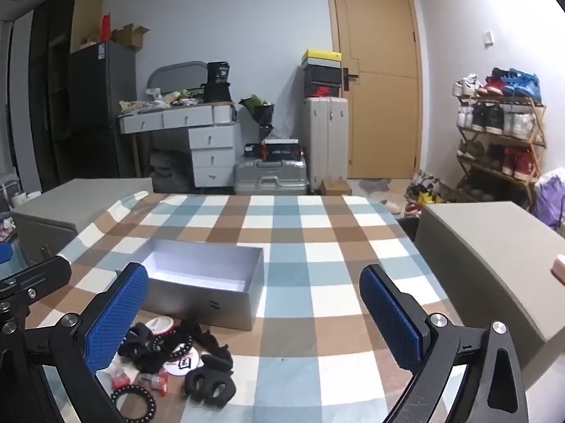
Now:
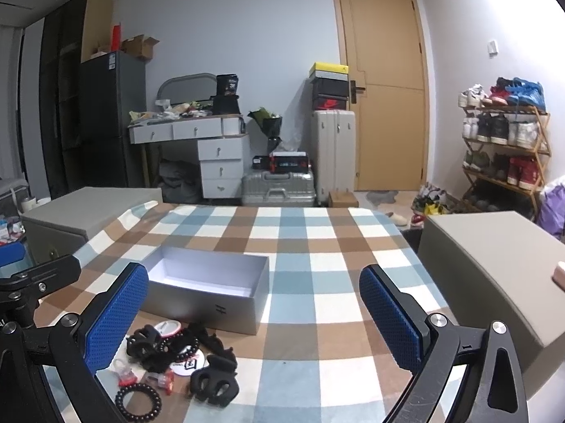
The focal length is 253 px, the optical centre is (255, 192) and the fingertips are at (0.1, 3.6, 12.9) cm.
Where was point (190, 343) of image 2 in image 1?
[184, 341]
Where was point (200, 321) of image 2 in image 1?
[194, 317]
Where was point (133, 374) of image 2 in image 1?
[126, 376]
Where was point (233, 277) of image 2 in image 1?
[226, 270]
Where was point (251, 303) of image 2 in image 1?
[246, 297]
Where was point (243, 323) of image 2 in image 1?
[238, 318]
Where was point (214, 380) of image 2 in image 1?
[209, 380]
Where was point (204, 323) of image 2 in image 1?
[197, 319]
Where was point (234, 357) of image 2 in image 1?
[229, 355]
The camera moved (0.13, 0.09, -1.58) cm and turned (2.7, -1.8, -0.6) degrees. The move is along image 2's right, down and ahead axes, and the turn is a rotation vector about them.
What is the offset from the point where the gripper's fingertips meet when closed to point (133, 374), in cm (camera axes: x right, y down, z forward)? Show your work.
Match in image 1: (126, 376)
Lens distortion: too large to triangulate
Estimated depth ≈ 19.6 cm
Right of the camera ≈ -13.2 cm
Down from the camera ≈ 19.7 cm
Offset = (right, down, depth) − fingertips = (-13.2, 19.7, 19.6) − (0.1, 3.6, 12.9) = (-13.3, 16.1, 6.7) cm
Between the fingers? no
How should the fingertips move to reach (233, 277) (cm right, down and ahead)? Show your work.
Match in image 1: (226, 270)
Lens distortion: small
With the camera's turn undone = (226, 270) rotated by (-2.7, 1.8, 0.6) degrees = (233, 283)
Parallax in y = 283 − 277 = 6 px, too small to triangulate
Estimated depth ≈ 37.0 cm
Right of the camera ≈ -3.4 cm
Down from the camera ≈ 13.0 cm
Offset = (right, down, depth) − fingertips = (-3.4, 13.0, 37.0) − (0.1, 3.6, 12.9) = (-3.5, 9.4, 24.1) cm
Between the fingers? no
